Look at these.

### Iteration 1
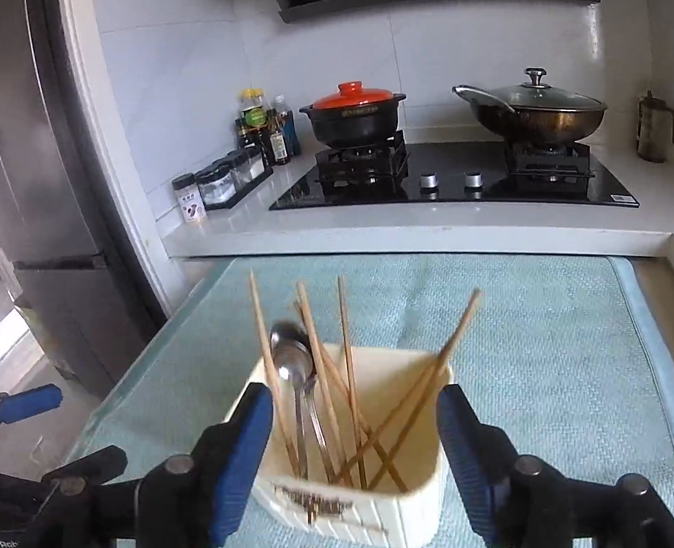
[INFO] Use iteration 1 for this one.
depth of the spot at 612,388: 33.9 cm.
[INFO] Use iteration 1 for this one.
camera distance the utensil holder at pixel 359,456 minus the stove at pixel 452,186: -43.7 cm.

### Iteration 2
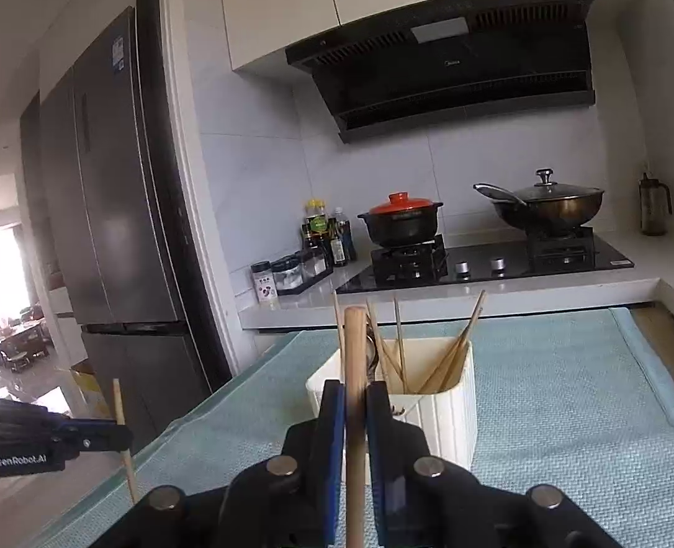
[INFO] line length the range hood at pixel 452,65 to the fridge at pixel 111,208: 117.7 cm.
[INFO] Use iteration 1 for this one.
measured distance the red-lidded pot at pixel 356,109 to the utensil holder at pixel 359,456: 70.1 cm.
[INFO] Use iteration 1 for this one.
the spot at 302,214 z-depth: 75.7 cm.
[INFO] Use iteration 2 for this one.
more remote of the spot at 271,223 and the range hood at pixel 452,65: The spot at 271,223.
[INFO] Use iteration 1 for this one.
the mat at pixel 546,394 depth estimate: 36.2 cm.
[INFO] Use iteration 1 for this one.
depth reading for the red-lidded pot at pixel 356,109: 77.0 cm.
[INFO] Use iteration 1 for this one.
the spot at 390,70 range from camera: 100.0 cm.
